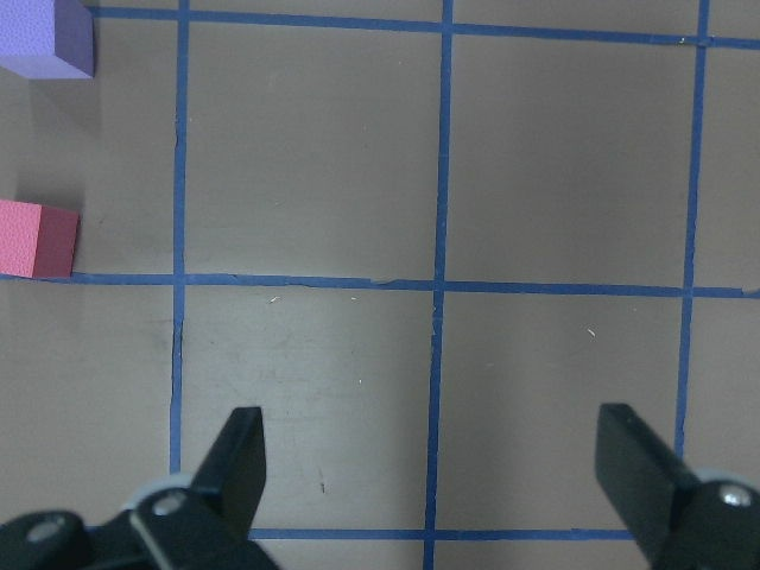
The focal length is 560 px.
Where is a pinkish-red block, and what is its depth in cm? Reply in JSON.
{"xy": [38, 234], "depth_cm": 44.6}
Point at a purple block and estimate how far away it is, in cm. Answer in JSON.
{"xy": [45, 35], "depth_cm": 43.9}
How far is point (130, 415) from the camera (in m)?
0.512
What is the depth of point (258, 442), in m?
0.137
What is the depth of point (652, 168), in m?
0.525
